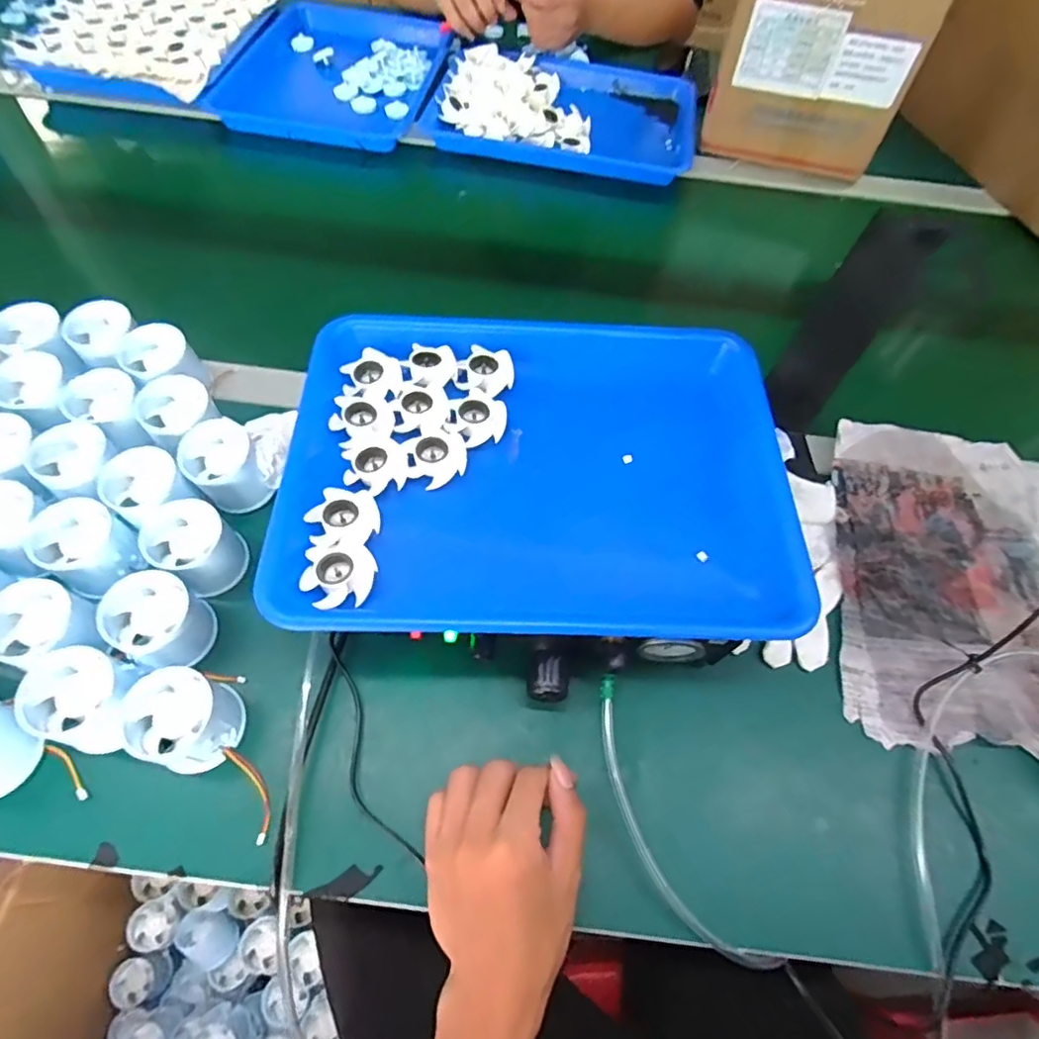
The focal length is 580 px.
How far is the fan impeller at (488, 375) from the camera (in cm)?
44.2
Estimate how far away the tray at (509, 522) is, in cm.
40.8
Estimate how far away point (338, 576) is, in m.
0.349
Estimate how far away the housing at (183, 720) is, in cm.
35.5
